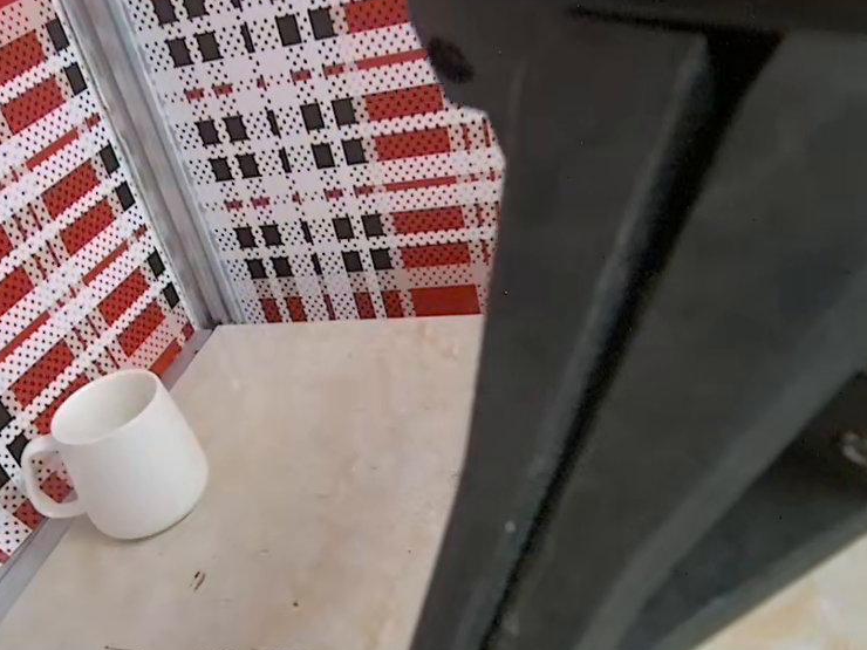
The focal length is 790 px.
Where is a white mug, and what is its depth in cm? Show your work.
Pixel: (124, 444)
Opposite edges: (70, 395), (152, 534)
Size in pixels = √((152 − 70)² + (534 − 395)²) = 161 px
Physical size ≈ 11.2 cm
Distance = focal length × physical size ÷ size in pixels = 790 × 11.2 ÷ 161 = 55.0 cm
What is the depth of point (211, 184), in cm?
78.3
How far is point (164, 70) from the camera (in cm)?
72.2
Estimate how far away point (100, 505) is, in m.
0.566
